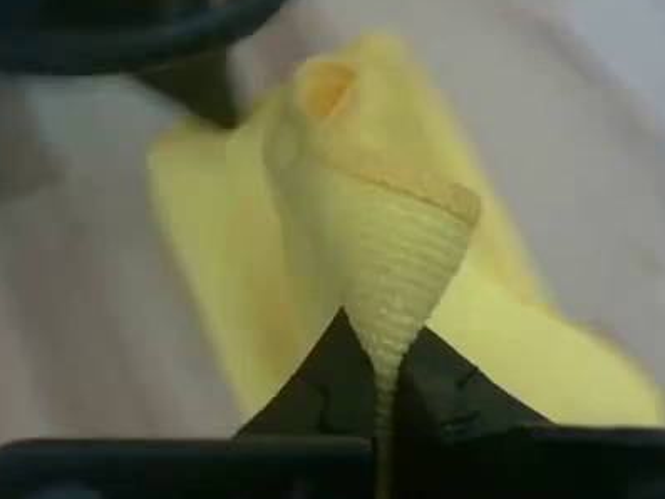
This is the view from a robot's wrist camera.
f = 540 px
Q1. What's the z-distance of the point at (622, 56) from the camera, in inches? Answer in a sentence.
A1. From the viewpoint of this photo, the point at (622, 56) is 9.8 inches away.

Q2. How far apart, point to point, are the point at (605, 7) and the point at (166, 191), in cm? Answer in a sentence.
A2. Taking depth into account, the point at (605, 7) and the point at (166, 191) are 22.1 centimetres apart.

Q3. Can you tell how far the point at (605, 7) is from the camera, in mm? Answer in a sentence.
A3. The point at (605, 7) is at a depth of 259 millimetres.

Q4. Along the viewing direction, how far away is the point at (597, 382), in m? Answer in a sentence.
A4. Measured from the camera, the point at (597, 382) is 0.186 metres away.

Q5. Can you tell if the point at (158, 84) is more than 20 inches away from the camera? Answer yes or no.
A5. no

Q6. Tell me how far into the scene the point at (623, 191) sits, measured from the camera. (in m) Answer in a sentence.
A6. The estimated depth of the point at (623, 191) from the camera is 0.220 metres.

